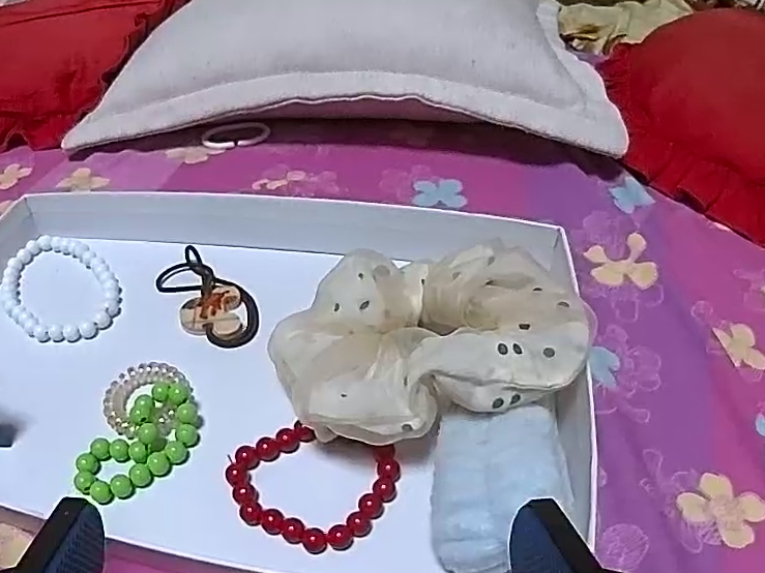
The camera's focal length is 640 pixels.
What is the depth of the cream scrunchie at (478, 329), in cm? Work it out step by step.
True size ≈ 12.5 cm
Opposite edges: (280, 376), (566, 289)
Size in pixels = √((566 - 280)² + (376 - 289)²) = 299 px
Depth = focal length · true size / size in pixels = 640 · 12.5 / 299 = 26.8 cm
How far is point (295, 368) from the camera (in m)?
0.26
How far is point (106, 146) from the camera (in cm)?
49.2
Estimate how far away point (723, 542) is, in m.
0.22
